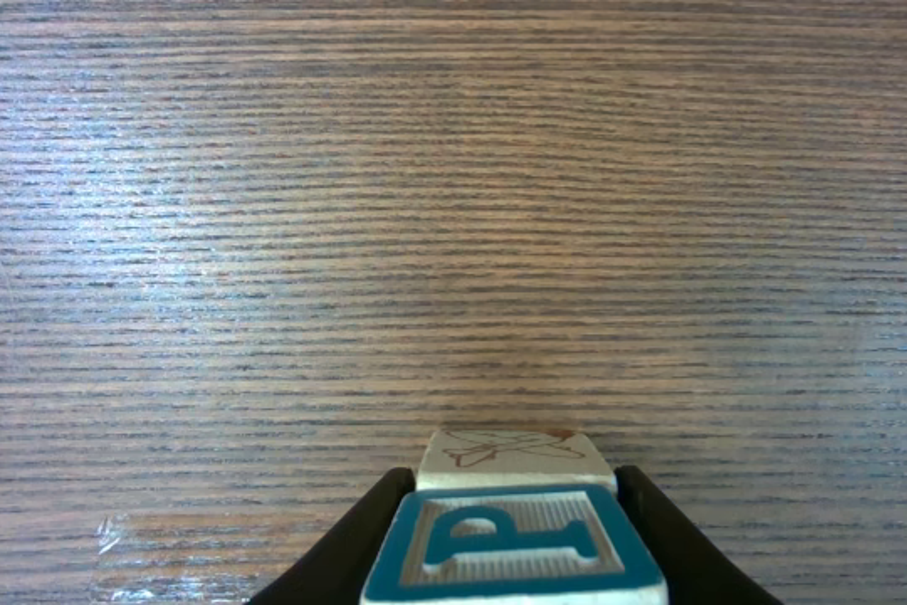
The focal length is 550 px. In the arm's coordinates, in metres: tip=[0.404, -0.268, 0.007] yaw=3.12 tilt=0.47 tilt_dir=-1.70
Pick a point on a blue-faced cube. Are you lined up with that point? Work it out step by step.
Blue-faced cube: at (496, 545)
Where the gripper would land: (509, 469)
Offset right in the picture ~ -0.004 m
Offset up in the picture ~ 0.006 m, after correcting for the viewing angle (in raw pixels, the point is below the landing spot)
Picture right, in the arm's axes = (cos(yaw), sin(yaw)) = (cos(3.12), sin(3.12)) = (-1.000, 0.022)
Picture up, in the arm's axes = (-sin(yaw), cos(yaw)) = (-0.022, -1.000)
Move = offset right * picture right + offset up * picture up = -0.004 * (-1.000, 0.022) + 0.006 * (-0.022, -1.000) = (0.004, -0.006) m
New position = tip + move = (0.404, -0.268) + (0.004, -0.006) = (0.408, -0.274) m
Distance to move = sqrt(0.004**2 + (-0.006)**2) = 0.007 m
Lined up (within 0.02 m)? 0.007 < 0.02, so yes
